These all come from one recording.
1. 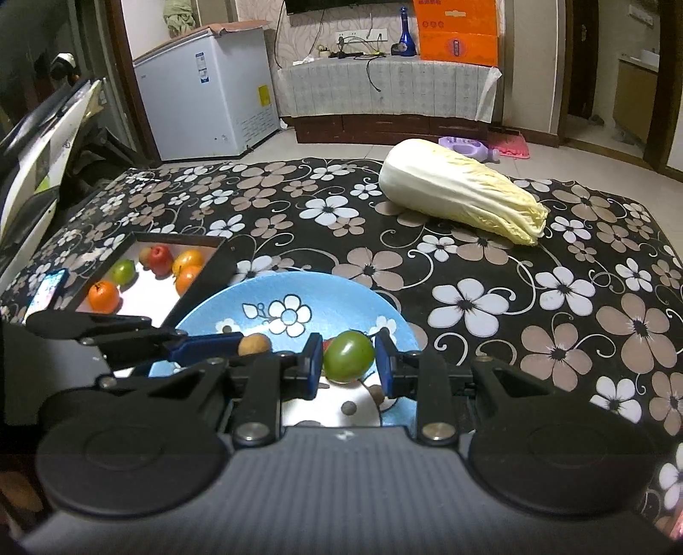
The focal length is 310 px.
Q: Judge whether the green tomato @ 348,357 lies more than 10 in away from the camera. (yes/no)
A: No
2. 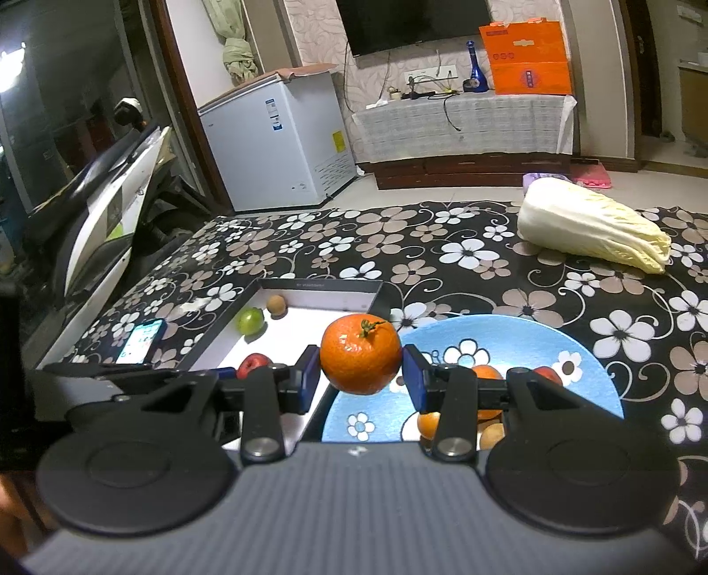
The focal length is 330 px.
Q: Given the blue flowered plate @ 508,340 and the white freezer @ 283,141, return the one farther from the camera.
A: Of the blue flowered plate @ 508,340 and the white freezer @ 283,141, the one farther from the camera is the white freezer.
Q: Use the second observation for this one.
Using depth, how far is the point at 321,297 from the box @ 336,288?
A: Straight-line distance, the point at 321,297 to the box @ 336,288: 1.0 in.
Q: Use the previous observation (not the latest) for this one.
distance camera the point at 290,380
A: The point at 290,380 has a depth from the camera of 3.6 in.
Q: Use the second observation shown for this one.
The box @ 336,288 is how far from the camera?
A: The z-distance from the camera to the box @ 336,288 is 14.0 in.
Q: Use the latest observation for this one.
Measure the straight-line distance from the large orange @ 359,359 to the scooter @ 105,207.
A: The distance from the large orange @ 359,359 to the scooter @ 105,207 is 47.5 in.
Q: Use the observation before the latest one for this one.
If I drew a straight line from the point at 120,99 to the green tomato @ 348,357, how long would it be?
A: The 3D distance between the point at 120,99 and the green tomato @ 348,357 comes to 103.6 in.
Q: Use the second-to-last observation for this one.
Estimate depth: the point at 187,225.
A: From the look of it, the point at 187,225 is 17.0 in from the camera.
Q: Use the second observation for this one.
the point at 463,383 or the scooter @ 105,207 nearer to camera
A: The point at 463,383 and the scooter @ 105,207 differ in depth, and the closer of them is the point at 463,383.
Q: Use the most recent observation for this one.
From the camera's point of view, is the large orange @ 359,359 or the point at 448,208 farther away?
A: In terms of distance to the camera, between the point at 448,208 and the large orange @ 359,359 the larger belongs to the point at 448,208.
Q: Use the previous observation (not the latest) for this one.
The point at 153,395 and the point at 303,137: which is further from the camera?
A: Out of the point at 153,395 and the point at 303,137, the one further from the camera is the point at 303,137.
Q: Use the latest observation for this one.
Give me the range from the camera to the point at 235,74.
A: The point at 235,74 is at a depth of 83.2 in.
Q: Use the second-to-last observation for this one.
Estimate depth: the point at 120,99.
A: The camera is separated from the point at 120,99 by 66.4 in.
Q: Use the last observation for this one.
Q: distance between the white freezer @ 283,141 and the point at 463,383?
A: The point at 463,383 lies at a distance from the white freezer @ 283,141 of about 77.6 in.
